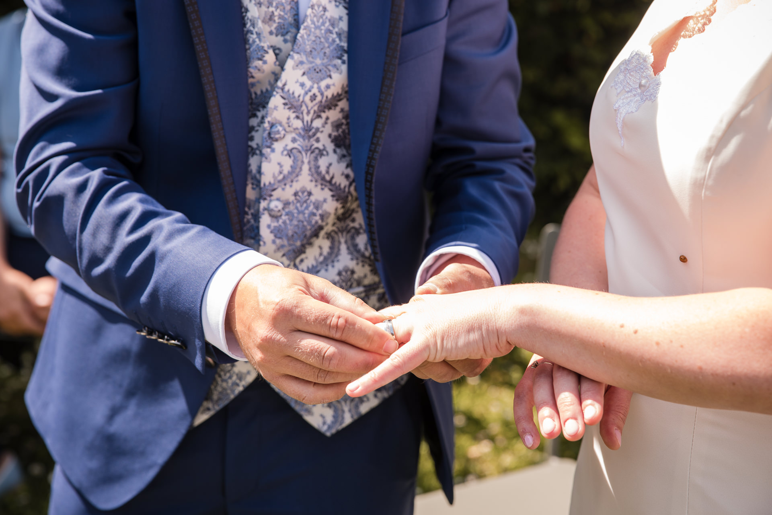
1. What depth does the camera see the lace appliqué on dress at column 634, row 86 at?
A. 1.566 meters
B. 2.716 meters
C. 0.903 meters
C
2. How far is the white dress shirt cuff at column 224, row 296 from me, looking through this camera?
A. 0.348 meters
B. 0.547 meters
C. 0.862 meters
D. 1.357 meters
C
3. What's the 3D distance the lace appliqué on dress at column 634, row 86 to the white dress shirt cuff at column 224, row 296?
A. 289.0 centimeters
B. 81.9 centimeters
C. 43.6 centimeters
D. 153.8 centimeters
C
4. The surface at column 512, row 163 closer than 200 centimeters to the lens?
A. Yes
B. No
A
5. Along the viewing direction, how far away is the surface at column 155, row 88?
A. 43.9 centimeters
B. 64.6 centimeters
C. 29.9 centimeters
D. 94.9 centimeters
D
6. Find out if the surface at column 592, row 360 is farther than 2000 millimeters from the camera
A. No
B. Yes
A
